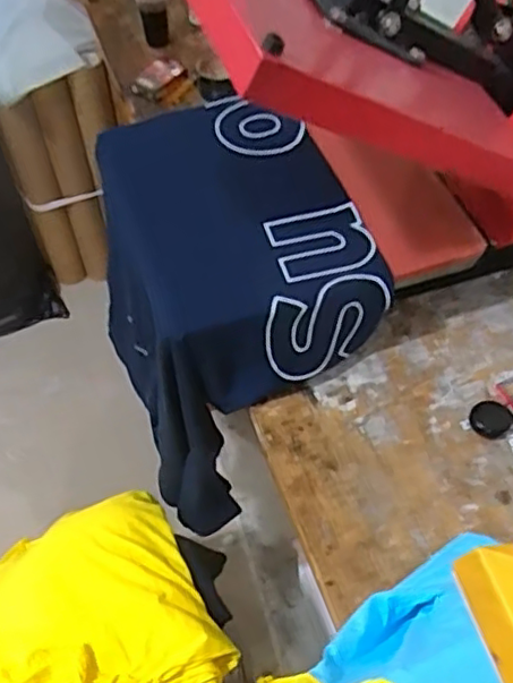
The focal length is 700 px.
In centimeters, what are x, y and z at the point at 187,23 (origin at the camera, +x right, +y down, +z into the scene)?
(-13.7, -60.9, 148.8)

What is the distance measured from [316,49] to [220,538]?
107.3 centimetres

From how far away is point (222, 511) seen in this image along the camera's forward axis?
41.67 inches

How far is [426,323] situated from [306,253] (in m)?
0.21

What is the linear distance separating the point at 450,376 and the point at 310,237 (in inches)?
9.66

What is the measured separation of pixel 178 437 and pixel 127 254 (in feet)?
0.96

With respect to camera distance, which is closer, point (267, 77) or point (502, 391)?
point (267, 77)

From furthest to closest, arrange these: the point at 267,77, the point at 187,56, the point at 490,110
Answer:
the point at 187,56, the point at 490,110, the point at 267,77

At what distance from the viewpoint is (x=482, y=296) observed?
97.6cm

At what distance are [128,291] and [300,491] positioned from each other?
475mm

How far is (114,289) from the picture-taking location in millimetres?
1126

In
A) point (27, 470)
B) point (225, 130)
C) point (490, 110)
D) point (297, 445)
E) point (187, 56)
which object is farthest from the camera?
point (27, 470)

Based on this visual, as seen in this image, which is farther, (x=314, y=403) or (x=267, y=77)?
(x=314, y=403)

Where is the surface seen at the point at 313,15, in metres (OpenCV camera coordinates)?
(0.061, -0.345, 0.827)

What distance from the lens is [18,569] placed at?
1039 mm

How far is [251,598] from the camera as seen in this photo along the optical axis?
145.4 centimetres

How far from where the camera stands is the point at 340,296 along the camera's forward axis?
2.681 ft

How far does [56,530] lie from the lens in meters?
1.07

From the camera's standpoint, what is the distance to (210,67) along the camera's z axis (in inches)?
55.10

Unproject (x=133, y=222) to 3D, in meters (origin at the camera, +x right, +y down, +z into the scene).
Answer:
(-0.186, -0.172, 1.090)

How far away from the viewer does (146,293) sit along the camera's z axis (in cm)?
107.4

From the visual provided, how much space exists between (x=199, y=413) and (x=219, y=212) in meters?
0.31

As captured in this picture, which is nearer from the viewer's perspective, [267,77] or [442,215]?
[267,77]
